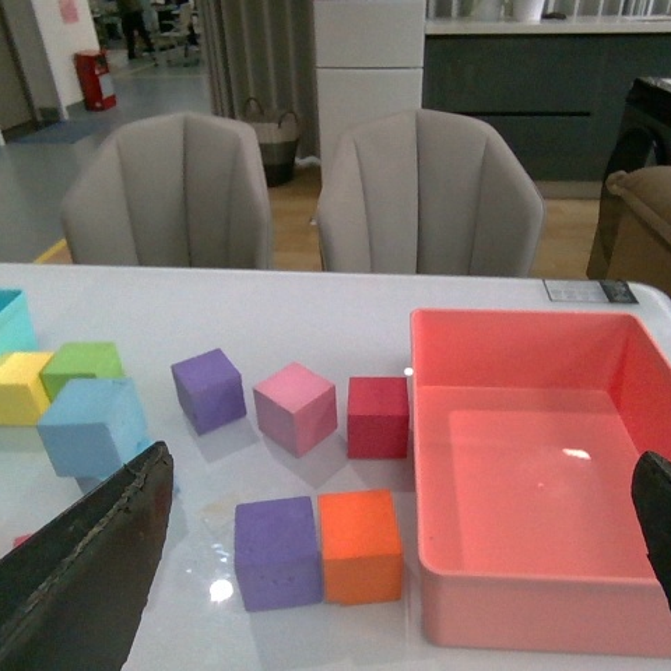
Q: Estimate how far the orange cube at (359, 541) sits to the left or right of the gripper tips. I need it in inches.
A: Left by 0.3 inches
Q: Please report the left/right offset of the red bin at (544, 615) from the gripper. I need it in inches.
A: Right by 4.6 inches
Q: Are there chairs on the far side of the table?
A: Yes, two chairs are on the far side of the table.
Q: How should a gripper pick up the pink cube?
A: Grip it gently on two opposite sides.
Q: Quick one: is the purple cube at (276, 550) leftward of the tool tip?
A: Yes
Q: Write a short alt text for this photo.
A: Colourful blocks and an open tray on a white table.
